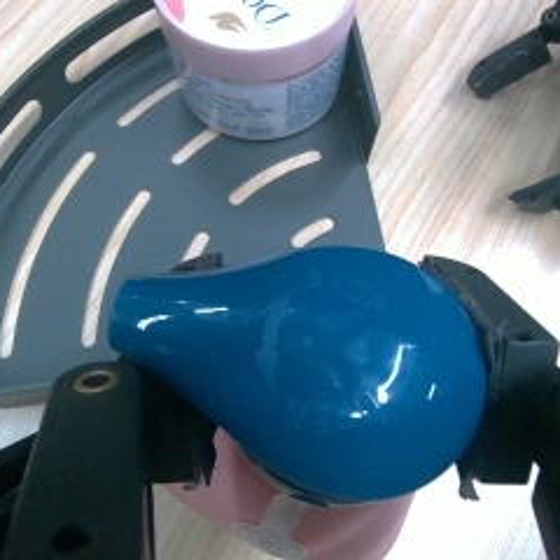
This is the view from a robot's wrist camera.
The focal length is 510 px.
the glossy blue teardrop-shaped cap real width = 5 cm
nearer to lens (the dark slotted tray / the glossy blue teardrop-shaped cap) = the glossy blue teardrop-shaped cap
